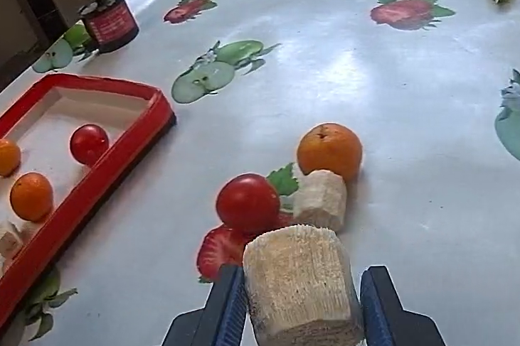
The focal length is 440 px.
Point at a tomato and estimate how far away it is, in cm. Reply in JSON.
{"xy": [247, 206], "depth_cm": 22.2}
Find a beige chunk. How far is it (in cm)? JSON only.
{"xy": [298, 273], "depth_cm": 10.7}
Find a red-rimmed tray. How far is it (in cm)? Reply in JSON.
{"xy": [129, 100], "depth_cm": 35.1}
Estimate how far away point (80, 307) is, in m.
0.23
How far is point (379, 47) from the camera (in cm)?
33.6
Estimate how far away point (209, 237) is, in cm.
24.4
